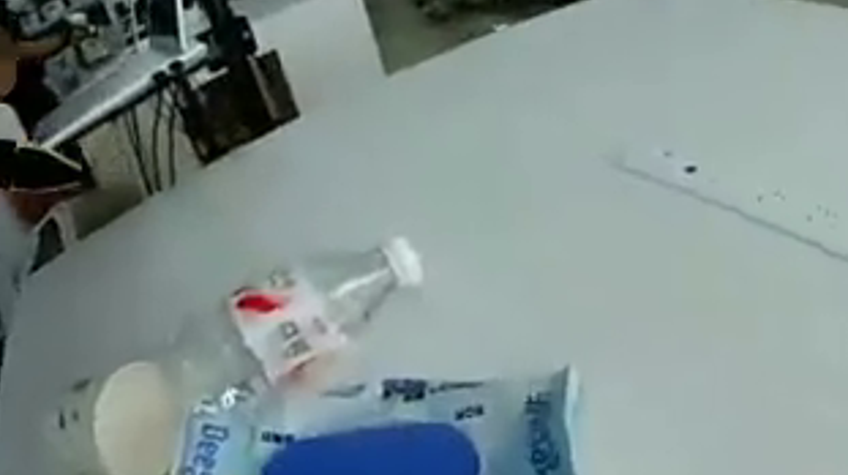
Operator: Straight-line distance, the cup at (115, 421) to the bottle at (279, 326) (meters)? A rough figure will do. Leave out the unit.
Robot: 0.11
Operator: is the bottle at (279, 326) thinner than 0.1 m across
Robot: yes
